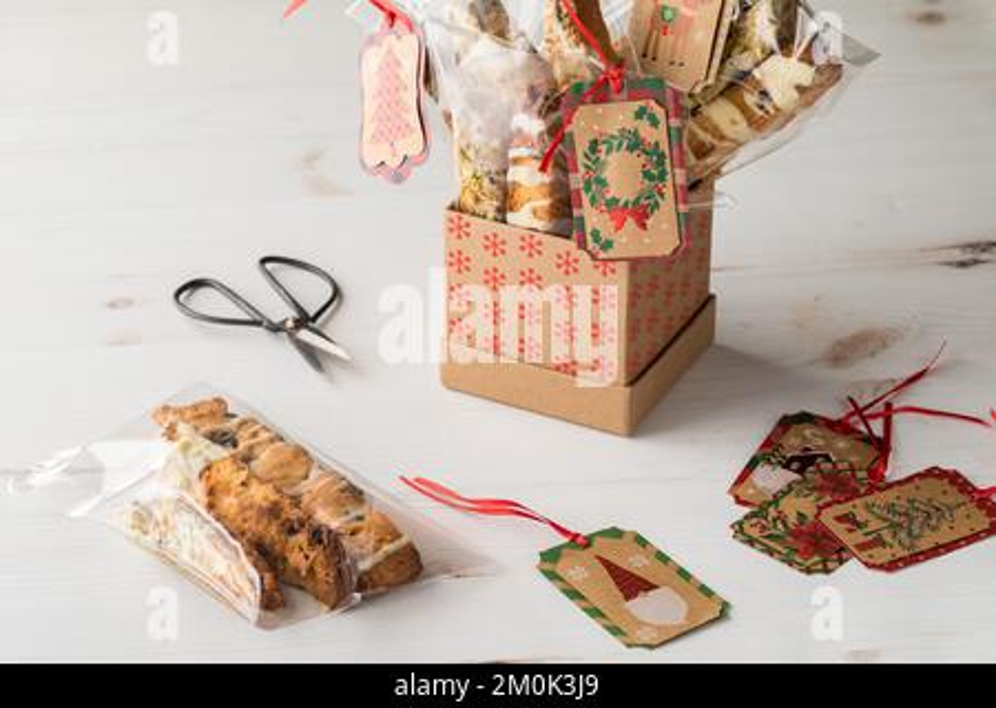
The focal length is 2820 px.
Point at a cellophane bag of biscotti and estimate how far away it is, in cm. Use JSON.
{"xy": [249, 509], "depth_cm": 127.8}
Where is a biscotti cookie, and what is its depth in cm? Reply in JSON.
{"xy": [297, 483], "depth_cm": 131.1}
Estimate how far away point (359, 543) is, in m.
1.274
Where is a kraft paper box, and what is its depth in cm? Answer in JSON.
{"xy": [569, 297], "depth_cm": 136.3}
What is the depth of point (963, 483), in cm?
133.5
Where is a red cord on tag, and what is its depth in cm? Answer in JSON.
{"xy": [488, 507], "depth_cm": 132.9}
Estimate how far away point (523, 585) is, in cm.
128.1
